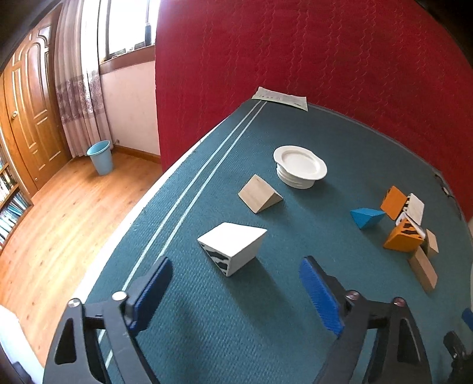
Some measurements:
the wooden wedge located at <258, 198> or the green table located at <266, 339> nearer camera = green table
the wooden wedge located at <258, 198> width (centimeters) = 3.2
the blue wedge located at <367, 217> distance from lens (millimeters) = 155
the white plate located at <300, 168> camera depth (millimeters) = 194
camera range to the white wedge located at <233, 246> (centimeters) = 10.9
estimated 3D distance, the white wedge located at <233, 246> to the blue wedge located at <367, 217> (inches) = 5.7
